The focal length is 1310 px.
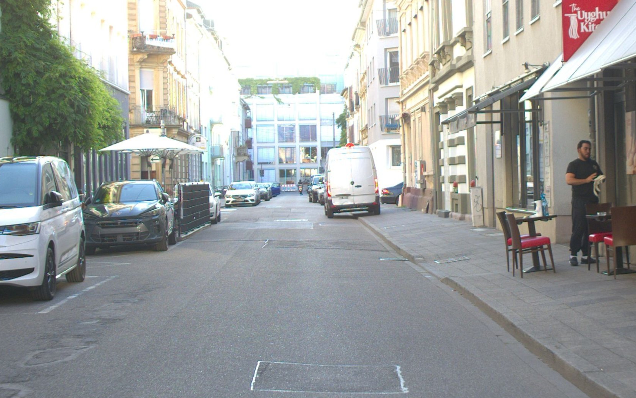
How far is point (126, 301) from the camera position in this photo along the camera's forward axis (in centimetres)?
1630

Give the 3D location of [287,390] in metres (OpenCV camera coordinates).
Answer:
(-0.22, 1.38, 9.48)

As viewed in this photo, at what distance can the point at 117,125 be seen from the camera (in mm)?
39700

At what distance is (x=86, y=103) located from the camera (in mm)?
33234

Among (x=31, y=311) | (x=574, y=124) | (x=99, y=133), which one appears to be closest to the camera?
(x=31, y=311)

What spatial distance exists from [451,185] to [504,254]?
2053cm

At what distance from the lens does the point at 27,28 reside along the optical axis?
32.7 metres

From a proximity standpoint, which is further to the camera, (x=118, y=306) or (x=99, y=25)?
(x=99, y=25)

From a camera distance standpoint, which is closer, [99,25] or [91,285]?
[91,285]

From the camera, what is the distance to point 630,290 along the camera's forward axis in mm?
14689

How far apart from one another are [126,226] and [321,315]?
14234mm

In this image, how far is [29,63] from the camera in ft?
106

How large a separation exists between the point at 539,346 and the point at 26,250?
7090 mm

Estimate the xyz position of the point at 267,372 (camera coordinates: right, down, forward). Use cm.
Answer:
(-40, 135, 1029)

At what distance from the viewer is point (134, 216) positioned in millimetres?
27678

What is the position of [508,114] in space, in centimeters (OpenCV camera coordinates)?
(431, -189, 2952)

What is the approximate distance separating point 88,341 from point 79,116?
21.0 m

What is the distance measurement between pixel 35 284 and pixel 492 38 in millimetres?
18283

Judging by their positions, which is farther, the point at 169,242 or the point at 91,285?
the point at 169,242

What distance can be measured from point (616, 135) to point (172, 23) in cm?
5541

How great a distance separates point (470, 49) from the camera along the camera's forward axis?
36.3 m

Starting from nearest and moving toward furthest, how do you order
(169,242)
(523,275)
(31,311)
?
(31,311), (523,275), (169,242)

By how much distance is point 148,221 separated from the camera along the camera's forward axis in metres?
27.8
